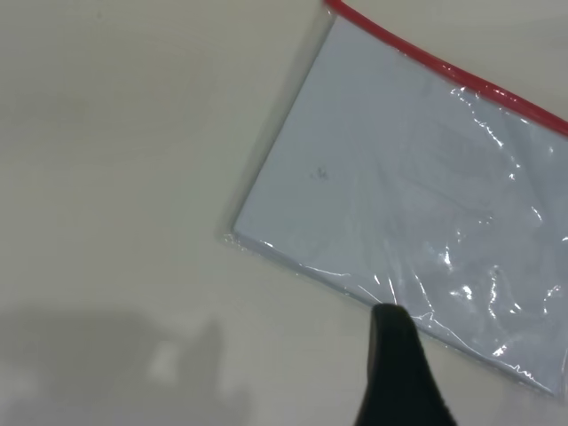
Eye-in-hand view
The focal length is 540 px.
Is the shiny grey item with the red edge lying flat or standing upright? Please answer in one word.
Flat
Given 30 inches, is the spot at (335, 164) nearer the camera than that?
yes
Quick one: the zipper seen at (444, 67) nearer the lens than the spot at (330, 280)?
no
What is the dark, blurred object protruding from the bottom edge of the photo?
A gripper finger
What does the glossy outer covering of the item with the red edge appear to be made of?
Clear plastic
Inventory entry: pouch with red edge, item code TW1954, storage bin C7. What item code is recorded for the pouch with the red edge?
TW1954
